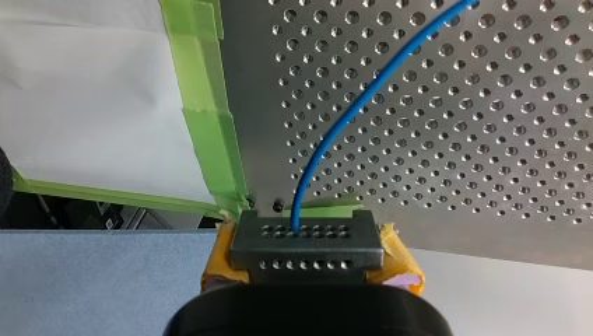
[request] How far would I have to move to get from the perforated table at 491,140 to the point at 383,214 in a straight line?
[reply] 12.3cm
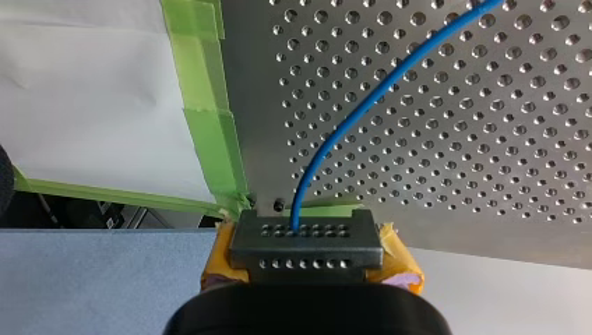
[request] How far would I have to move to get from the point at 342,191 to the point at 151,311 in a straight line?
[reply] 32.0cm
